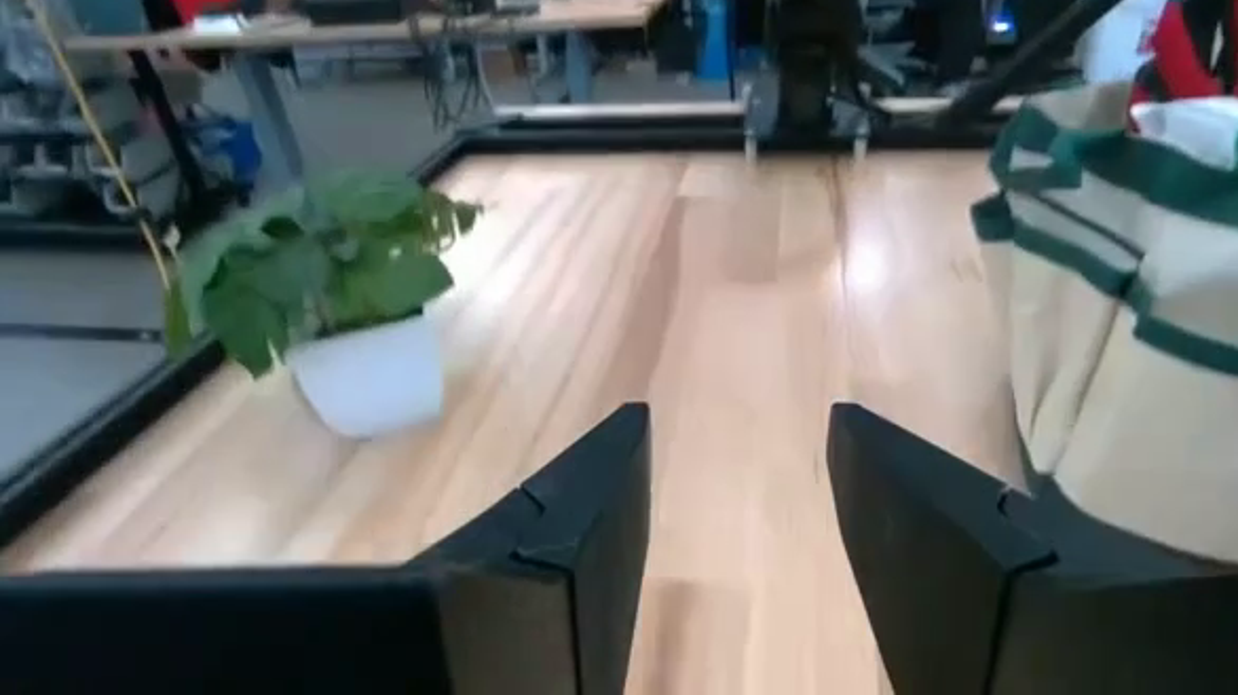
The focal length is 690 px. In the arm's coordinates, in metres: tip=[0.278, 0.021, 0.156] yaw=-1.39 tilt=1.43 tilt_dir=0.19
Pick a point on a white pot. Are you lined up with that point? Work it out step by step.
White pot: at (368, 370)
Where the gripper would land, going straight down: below the picture
Offset right in the picture ≈ -0.172 m
Offset up in the picture ≈ 0.199 m
Picture right, in the arm's axes = (cos(yaw), sin(yaw)) = (cos(-1.39), sin(-1.39)) = (0.180, -0.984)
Picture up, in the arm's axes = (-sin(yaw), cos(yaw)) = (0.984, 0.180)
Move = offset right * picture right + offset up * picture up = -0.172 * (0.180, -0.984) + 0.199 * (0.984, 0.180) = (0.165, 0.205) m
Target = tip + move = (0.278, 0.021) + (0.165, 0.205) = (0.443, 0.226) m
Distance to move = sqrt(0.165^2 + 0.205^2) = 0.263 m
Lined up (within 0.02 m)? 0.263 >= 0.02, so no
